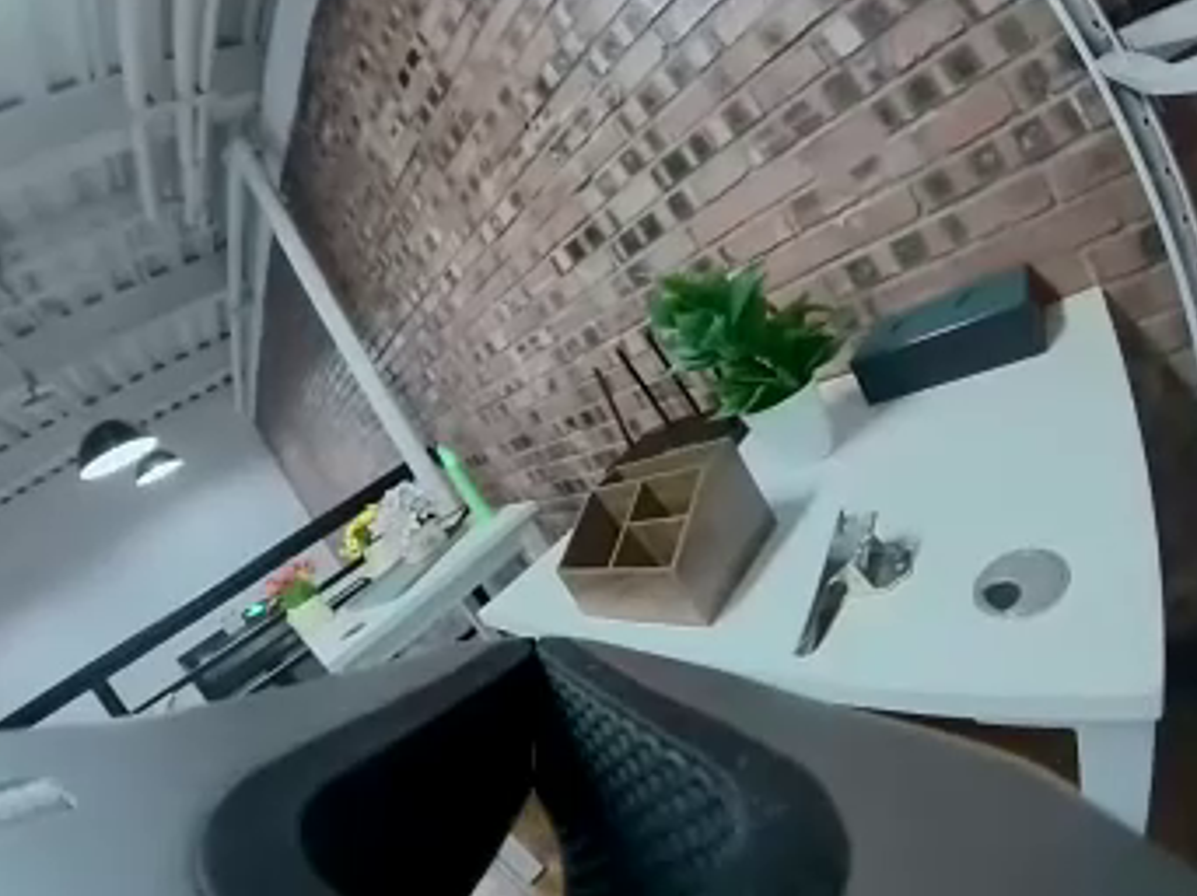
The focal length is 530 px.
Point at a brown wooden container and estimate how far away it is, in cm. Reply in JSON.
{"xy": [673, 533], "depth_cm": 50.0}
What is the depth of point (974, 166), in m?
0.540
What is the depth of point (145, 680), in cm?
355.5
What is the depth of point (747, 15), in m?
0.650
